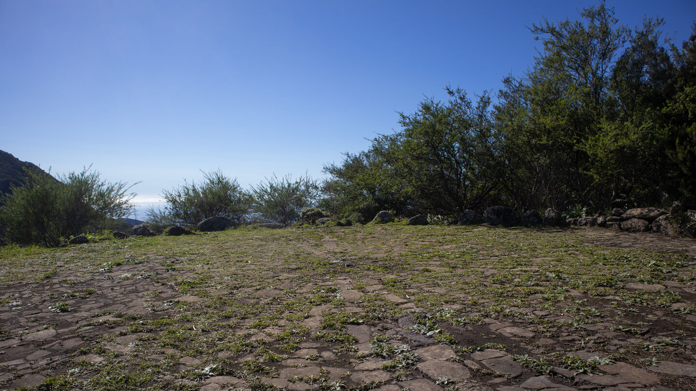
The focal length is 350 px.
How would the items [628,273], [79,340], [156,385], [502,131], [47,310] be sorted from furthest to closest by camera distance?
[502,131] → [628,273] → [47,310] → [79,340] → [156,385]

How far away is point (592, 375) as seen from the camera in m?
2.28

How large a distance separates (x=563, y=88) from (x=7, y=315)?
1408 cm

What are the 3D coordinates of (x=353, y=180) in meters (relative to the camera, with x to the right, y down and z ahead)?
(0.23, -0.70, 16.11)

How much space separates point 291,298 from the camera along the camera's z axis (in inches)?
164

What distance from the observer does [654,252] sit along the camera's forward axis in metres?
5.80

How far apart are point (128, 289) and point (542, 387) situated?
15.8ft

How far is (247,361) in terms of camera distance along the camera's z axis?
2.61 m

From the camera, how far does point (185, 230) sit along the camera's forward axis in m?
12.8

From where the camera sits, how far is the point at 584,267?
4.99 meters

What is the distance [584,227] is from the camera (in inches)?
372

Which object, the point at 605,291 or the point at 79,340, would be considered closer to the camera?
the point at 79,340

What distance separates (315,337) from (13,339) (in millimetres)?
2626

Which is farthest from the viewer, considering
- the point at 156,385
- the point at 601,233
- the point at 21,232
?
the point at 21,232

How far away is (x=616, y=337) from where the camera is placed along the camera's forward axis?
9.21ft

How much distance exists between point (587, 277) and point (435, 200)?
8.83 metres

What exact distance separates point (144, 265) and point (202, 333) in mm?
3947

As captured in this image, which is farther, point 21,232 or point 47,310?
point 21,232

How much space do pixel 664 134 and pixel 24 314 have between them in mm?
12769

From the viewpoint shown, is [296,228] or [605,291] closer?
[605,291]

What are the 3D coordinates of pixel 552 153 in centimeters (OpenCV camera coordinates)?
(639, -132, 1104)

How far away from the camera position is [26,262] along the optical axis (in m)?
6.95

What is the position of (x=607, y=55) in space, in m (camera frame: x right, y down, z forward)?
(8.27, -4.48, 11.25)
